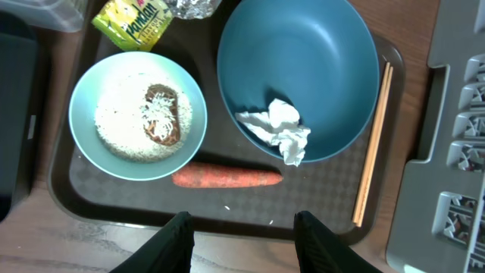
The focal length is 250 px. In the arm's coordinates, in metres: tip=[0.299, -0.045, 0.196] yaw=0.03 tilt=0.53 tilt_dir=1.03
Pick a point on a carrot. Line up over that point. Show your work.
Carrot: at (201, 175)
Going straight down, the gripper lands at: (193, 164)
Error right in the image ≈ 0.009 m
Error up in the image ≈ -0.011 m
Image right, in the arm's axes = (cos(yaw), sin(yaw)) = (cos(0.03), sin(0.03)) = (1.000, 0.030)
Image up, in the arm's axes = (-sin(yaw), cos(yaw)) = (-0.030, 1.000)
Move = error right × image right + error up × image up = 0.009 × (1.000, 0.030) + (-0.011) × (-0.030, 1.000) = (0.009, -0.011) m
New position = tip + move = (0.299, -0.045) + (0.009, -0.011) = (0.308, -0.056) m
Length of the move = √(0.009² + (-0.011)²) = 0.014 m
Lined up before moving (within 0.02 m)? 0.014 < 0.02, so yes
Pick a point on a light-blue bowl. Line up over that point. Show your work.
Light-blue bowl: at (135, 63)
Going straight down, the gripper lands at: (193, 164)
Error right in the image ≈ -0.058 m
Error up in the image ≈ 0.102 m
Image right, in the arm's axes = (cos(yaw), sin(yaw)) = (cos(0.03), sin(0.03)) = (1.000, 0.030)
Image up, in the arm's axes = (-sin(yaw), cos(yaw)) = (-0.030, 1.000)
Move = error right × image right + error up × image up = -0.058 × (1.000, 0.030) + 0.102 × (-0.030, 1.000) = (-0.061, 0.100) m
New position = tip + move = (0.299, -0.045) + (-0.061, 0.100) = (0.238, 0.055) m
Length of the move = √((-0.061)² + 0.100²) = 0.117 m
Lined up before moving (within 0.02 m)? 0.117 ≥ 0.02, so no
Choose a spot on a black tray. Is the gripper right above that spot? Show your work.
Black tray: at (251, 211)
Going straight down, the gripper lands at: (193, 164)
Error right in the image ≈ 0.077 m
Error up in the image ≈ -0.065 m
Image right, in the arm's axes = (cos(yaw), sin(yaw)) = (cos(0.03), sin(0.03)) = (1.000, 0.030)
Image up, in the arm's axes = (-sin(yaw), cos(yaw)) = (-0.030, 1.000)
Move = error right × image right + error up × image up = 0.077 × (1.000, 0.030) + (-0.065) × (-0.030, 1.000) = (0.079, -0.063) m
New position = tip + move = (0.299, -0.045) + (0.079, -0.063) = (0.378, -0.108) m
Length of the move = √(0.079² + (-0.063)²) = 0.101 m
Lined up (within 0.02 m)? 0.101 ≥ 0.02, so no
